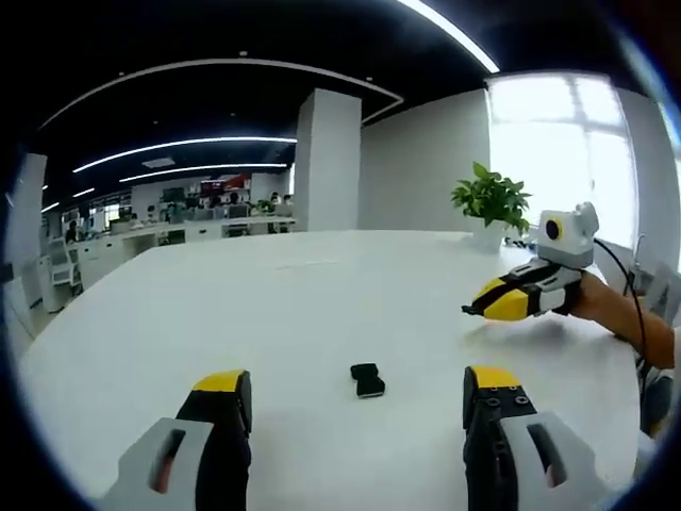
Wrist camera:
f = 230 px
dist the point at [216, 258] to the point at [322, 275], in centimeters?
around 31.0 cm
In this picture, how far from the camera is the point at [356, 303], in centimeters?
around 28.2 cm
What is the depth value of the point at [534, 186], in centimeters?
around 158.2 cm
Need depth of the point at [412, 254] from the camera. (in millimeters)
around 583 mm
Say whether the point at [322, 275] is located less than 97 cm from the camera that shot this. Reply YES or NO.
YES
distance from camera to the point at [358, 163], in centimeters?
around 301.8 cm
